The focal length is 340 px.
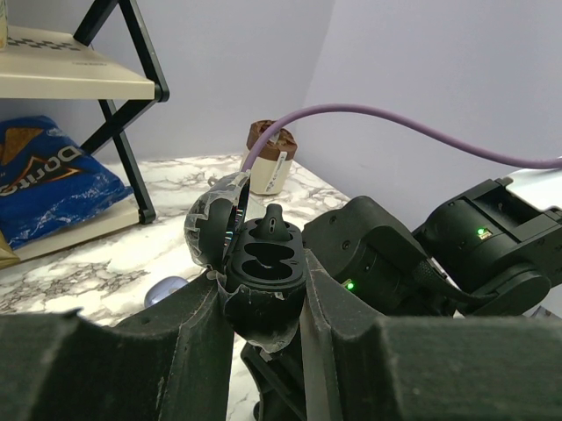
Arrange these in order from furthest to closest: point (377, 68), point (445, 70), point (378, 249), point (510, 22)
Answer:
point (377, 68) > point (445, 70) > point (510, 22) > point (378, 249)

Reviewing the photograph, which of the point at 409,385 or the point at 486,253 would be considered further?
the point at 486,253

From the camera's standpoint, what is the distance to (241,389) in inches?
14.69

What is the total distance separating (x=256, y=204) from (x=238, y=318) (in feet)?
1.960

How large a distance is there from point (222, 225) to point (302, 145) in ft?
3.178

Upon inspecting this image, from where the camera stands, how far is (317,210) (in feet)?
2.553

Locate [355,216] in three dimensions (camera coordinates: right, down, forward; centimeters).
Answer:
(4.4, 0.1, 21.3)

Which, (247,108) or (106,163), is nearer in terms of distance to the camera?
(106,163)

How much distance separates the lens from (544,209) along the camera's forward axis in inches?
8.57

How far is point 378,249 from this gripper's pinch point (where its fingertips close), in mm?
85

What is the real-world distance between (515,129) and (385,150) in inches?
10.73

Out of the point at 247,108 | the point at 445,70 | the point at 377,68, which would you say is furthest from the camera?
the point at 247,108

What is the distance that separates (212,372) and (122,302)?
393 millimetres

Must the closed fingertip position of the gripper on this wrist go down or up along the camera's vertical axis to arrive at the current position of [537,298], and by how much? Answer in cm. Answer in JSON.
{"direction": "down", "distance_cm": 3.4}

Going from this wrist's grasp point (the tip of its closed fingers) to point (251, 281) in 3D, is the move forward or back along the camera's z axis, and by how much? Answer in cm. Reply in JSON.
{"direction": "back", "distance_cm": 5.6}

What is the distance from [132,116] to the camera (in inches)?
19.30

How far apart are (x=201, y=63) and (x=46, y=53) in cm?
33.2

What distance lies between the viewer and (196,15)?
2.180 feet

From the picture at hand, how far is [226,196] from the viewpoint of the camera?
0.095m

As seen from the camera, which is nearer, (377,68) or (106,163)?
(106,163)

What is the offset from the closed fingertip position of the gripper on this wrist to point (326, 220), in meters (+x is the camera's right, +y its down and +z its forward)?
(0.035, -0.015, 0.083)

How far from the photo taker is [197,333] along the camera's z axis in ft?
0.233

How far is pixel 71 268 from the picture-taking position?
446 millimetres

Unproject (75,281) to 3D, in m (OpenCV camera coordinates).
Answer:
(-0.262, 0.085, 0.431)

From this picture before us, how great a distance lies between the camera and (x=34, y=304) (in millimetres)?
388

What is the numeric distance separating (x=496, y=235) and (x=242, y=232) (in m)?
0.183

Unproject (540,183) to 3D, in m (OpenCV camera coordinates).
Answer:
(0.177, -0.021, 0.234)
